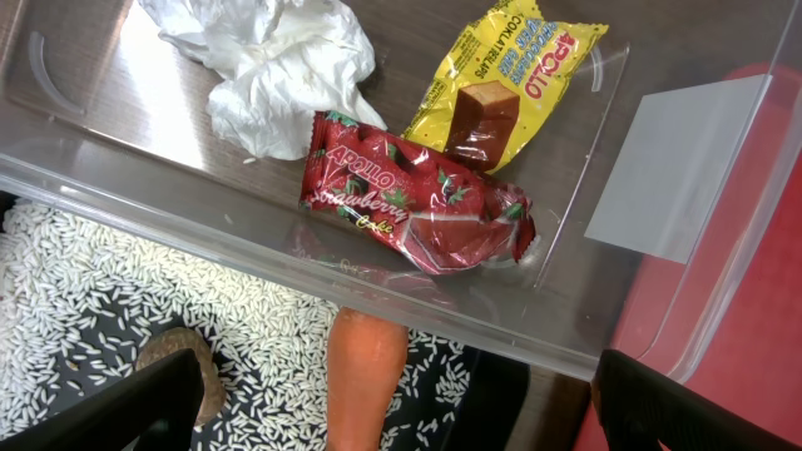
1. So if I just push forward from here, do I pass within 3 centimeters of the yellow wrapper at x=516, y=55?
no
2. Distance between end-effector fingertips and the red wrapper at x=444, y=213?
10.1 centimeters
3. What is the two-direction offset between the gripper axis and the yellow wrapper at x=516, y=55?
right by 5.4 centimeters, up by 6.1 centimeters
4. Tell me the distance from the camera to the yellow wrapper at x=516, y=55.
18.6 centimeters
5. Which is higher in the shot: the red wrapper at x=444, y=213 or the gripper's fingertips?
the red wrapper at x=444, y=213
